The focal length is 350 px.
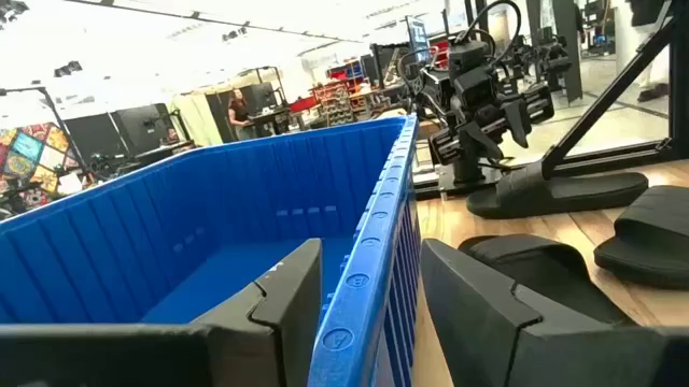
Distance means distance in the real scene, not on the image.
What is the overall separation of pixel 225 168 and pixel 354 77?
5.822m

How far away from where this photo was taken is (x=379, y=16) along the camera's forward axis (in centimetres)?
591.2

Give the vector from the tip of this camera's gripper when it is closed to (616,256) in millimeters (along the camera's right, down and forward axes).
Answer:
(293, 48, 279)

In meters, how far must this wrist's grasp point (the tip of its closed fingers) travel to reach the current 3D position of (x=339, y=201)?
0.525

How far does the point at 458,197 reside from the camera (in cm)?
73.9

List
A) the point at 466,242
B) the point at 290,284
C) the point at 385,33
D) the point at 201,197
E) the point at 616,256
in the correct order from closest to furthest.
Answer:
the point at 290,284, the point at 616,256, the point at 466,242, the point at 201,197, the point at 385,33

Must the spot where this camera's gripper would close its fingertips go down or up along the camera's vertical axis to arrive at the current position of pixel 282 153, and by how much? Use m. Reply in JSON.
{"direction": "up", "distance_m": 0.097}

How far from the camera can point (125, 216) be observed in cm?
51.6

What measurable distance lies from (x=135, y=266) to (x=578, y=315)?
0.594 meters

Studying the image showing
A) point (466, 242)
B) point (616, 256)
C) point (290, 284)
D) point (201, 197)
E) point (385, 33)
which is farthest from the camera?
point (385, 33)

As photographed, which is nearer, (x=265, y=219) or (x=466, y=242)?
(x=466, y=242)

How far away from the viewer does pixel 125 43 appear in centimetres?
544.1

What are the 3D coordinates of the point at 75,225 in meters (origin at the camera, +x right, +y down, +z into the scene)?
(-0.350, 0.037, 0.444)

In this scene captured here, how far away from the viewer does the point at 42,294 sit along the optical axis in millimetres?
401

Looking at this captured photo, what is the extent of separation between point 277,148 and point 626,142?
72.4 centimetres

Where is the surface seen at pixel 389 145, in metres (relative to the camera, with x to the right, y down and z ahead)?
(0.069, -0.084, 0.573)

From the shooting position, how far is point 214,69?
242.02 inches

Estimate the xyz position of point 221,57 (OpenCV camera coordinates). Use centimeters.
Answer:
(-223.9, -247.5, 615.6)

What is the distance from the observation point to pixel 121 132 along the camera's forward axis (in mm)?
4276

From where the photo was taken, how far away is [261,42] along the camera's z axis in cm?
635.2

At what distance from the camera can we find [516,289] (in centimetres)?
7.2

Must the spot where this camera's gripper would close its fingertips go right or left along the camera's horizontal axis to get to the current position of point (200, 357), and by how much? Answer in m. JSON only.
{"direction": "left", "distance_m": 0.025}

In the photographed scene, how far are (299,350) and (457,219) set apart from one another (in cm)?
60.6

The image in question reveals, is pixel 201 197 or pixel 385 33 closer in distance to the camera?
pixel 201 197

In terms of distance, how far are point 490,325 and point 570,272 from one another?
371 millimetres

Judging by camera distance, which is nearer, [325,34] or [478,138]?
[478,138]

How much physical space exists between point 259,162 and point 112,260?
0.912ft
